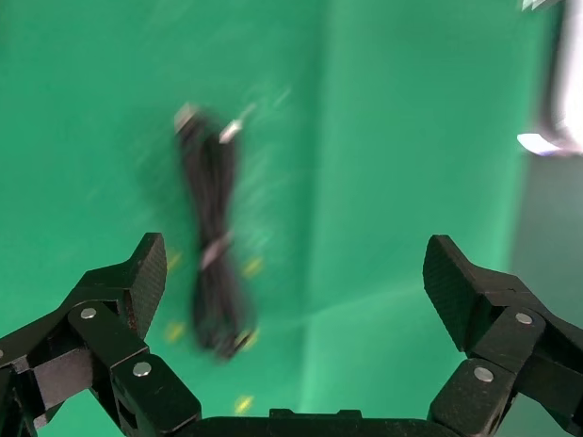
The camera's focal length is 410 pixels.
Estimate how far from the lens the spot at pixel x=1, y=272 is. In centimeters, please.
Roughly 30.6 centimeters
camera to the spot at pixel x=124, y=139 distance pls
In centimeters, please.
Roughly 29.7 centimeters
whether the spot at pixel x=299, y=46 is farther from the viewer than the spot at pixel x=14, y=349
Yes
